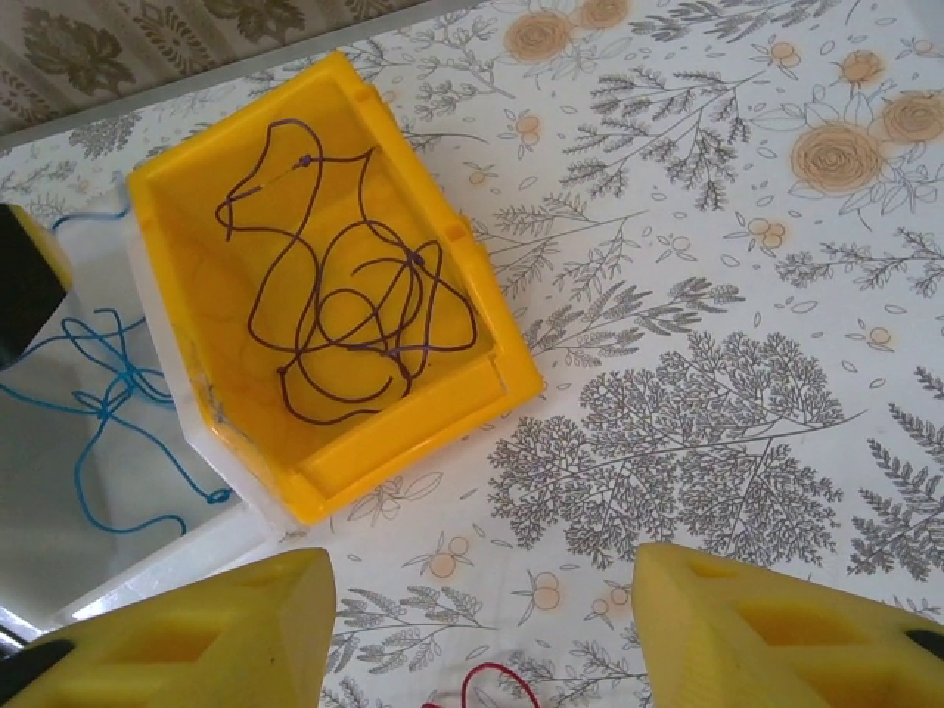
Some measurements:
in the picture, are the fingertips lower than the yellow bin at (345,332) Yep.
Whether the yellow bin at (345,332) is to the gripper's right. Nope.
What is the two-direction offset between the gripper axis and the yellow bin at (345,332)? 6.8cm to the left, then 4.6cm down.
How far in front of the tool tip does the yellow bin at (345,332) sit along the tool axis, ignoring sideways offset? About 20.8cm.
